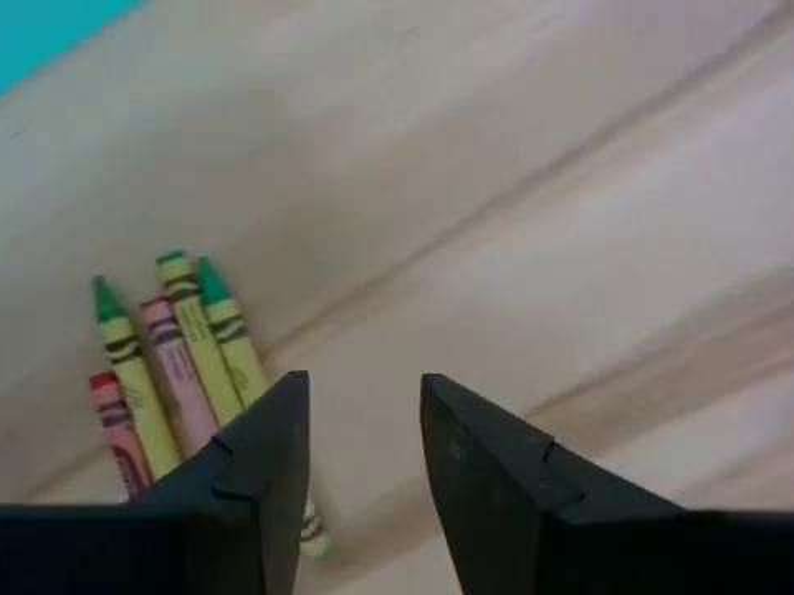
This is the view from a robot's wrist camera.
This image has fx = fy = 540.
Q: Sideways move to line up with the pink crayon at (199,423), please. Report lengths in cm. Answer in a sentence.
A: Seen from the wrist camera, the pink crayon at (199,423) is offset from the fingertips by 4.4 centimetres to the left.
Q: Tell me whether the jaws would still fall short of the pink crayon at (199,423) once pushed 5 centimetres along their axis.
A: no
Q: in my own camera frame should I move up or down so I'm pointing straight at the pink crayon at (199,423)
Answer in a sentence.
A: In the wrist camera frame, the gripper points at the pink crayon at (199,423) by going down.
